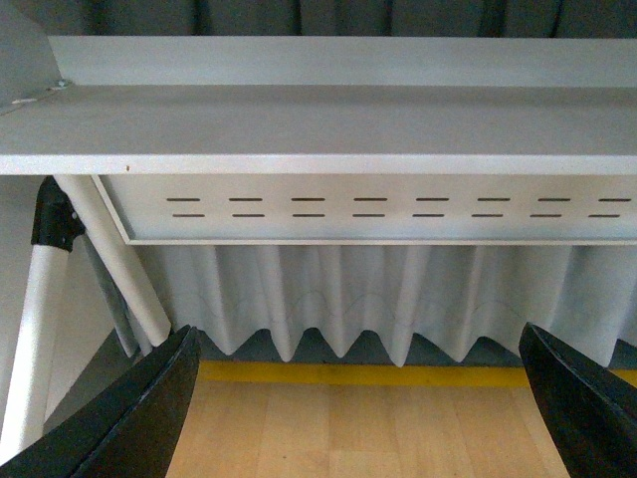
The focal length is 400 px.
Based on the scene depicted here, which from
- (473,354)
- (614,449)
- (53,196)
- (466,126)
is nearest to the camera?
(614,449)

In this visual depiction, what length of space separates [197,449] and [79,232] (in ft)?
1.349

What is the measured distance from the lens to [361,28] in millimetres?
533

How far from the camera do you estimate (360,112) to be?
0.452 m

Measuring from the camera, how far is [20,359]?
0.441 meters

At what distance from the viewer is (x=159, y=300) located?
72.0cm

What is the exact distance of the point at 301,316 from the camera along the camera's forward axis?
746 mm

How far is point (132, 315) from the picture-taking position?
0.714 meters

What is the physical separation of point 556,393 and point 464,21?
56.1 cm

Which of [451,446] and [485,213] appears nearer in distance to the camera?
[485,213]

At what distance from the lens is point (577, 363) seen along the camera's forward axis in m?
0.081

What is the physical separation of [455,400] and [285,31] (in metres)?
0.706

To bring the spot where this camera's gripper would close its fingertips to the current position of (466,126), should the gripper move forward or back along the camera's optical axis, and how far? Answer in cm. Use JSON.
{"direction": "forward", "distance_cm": 32.2}

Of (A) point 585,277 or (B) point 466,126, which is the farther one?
(A) point 585,277

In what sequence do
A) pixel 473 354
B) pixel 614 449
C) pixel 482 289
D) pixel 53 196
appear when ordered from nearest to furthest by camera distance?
pixel 614 449 → pixel 53 196 → pixel 482 289 → pixel 473 354

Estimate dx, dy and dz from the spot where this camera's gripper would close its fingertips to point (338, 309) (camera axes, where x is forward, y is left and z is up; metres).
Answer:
(0.603, -0.028, -0.093)

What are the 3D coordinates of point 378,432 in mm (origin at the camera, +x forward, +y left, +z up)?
(703, -108, -334)

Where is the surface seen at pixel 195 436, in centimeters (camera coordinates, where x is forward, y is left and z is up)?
(69.6, 21.6, -33.8)

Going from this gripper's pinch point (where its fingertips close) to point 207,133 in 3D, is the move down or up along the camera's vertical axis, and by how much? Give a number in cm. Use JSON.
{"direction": "up", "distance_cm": 13.4}

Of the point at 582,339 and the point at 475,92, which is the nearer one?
the point at 475,92

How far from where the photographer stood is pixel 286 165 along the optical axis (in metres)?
0.365

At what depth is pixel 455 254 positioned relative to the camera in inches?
27.48

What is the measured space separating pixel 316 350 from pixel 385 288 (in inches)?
8.53

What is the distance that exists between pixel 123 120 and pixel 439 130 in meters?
0.343

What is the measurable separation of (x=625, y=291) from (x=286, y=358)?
593mm

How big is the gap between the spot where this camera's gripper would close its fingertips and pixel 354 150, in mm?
295

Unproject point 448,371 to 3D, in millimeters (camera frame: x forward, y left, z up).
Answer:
(828, -272, -266)
